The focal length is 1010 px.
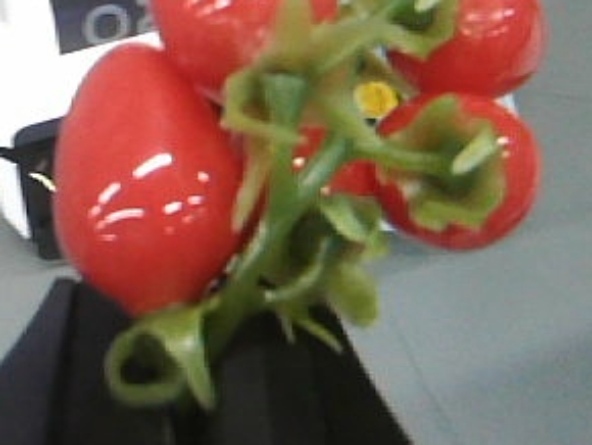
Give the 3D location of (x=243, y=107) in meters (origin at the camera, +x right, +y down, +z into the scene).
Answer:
(-0.005, -0.011, 0.098)

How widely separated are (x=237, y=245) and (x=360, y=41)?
2.3cm

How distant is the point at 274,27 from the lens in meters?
0.099

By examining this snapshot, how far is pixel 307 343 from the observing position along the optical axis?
100 millimetres

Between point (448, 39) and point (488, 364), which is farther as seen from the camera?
point (488, 364)

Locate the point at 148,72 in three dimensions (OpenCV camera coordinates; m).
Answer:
(-0.016, -0.016, 0.109)

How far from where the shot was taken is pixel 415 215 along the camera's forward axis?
112 mm

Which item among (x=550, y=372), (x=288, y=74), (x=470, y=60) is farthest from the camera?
(x=550, y=372)

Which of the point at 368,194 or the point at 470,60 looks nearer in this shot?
the point at 368,194

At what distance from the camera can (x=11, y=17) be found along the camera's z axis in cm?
122.8

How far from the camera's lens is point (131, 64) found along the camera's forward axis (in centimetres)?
11.1

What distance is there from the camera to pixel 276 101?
9.8cm

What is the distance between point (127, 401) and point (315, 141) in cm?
3.0

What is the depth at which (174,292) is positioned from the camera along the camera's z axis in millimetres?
100

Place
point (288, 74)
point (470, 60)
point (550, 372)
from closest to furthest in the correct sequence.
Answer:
point (288, 74) < point (470, 60) < point (550, 372)

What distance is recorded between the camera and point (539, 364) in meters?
1.363

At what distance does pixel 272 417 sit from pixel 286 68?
3.2cm

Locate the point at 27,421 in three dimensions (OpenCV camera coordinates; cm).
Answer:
(-2.3, 1.7, 8.8)

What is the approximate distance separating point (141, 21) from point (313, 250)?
121.2cm

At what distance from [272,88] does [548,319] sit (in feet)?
4.434

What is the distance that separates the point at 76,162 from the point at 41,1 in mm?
1136

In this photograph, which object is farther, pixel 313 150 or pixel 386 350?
pixel 386 350

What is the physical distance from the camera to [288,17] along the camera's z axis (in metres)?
0.099
